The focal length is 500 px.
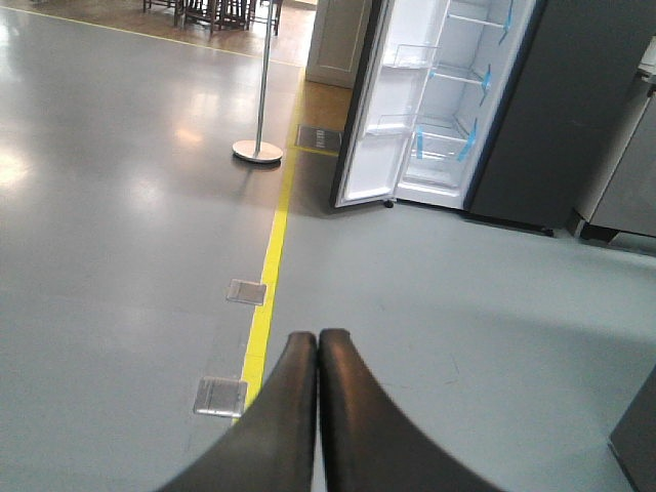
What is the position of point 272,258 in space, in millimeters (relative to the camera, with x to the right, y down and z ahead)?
(-158, 127, 1867)

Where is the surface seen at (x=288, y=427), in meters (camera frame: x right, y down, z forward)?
(-0.004, 0.030, 0.076)

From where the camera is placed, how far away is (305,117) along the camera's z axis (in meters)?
3.603

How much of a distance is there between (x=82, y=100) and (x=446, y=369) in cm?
268.1

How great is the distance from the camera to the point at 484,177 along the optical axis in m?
2.382

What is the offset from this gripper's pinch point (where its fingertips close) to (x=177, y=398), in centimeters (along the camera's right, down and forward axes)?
(-33.2, 39.2, 111.8)

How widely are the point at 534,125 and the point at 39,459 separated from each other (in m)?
2.160

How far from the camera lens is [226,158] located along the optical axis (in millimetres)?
2668

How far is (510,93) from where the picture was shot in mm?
2226

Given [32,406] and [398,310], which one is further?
[398,310]

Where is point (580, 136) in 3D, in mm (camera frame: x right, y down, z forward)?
(1183, -391, 2271)

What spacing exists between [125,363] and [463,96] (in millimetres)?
2138

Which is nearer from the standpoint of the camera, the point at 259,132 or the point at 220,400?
the point at 220,400

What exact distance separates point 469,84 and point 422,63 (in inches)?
27.34

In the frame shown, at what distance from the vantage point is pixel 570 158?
91.37 inches

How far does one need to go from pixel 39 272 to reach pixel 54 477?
2.439 feet

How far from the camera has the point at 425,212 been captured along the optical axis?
247.4 cm

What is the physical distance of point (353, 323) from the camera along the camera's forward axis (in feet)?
5.276

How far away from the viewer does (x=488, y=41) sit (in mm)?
2467

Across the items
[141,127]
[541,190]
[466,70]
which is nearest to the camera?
[541,190]

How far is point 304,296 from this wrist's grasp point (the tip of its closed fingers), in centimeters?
158.3

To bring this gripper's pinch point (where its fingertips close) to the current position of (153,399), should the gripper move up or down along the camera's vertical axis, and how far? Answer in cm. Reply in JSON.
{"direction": "down", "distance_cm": 38.9}

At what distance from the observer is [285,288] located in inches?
67.45

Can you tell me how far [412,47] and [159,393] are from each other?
61.55 inches

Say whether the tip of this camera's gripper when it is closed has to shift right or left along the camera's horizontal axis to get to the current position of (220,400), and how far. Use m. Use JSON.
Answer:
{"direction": "left", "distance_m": 0.231}

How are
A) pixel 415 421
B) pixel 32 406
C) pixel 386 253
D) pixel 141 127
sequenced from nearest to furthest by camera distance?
pixel 32 406
pixel 415 421
pixel 386 253
pixel 141 127

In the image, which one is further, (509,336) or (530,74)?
(530,74)
